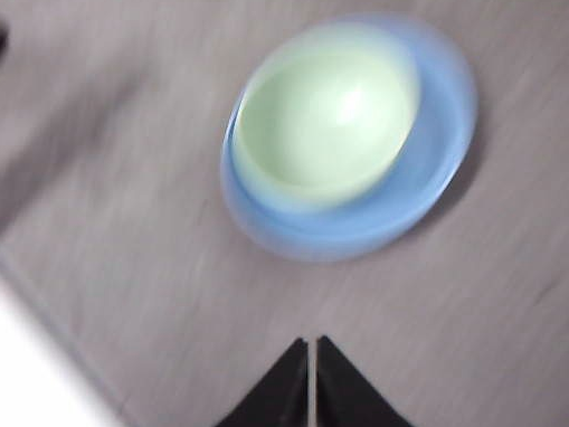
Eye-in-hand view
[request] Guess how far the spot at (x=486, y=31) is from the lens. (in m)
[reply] It's about 0.439 m away.
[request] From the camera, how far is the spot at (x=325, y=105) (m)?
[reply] Looks like 0.435 m.
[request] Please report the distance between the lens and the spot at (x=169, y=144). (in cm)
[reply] Estimated at 48.7 cm.
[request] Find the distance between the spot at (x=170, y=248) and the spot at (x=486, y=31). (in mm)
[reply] Estimated: 332 mm.
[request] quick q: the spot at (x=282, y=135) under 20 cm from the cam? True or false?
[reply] False.
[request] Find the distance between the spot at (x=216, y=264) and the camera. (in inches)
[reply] Depth: 16.4 in.
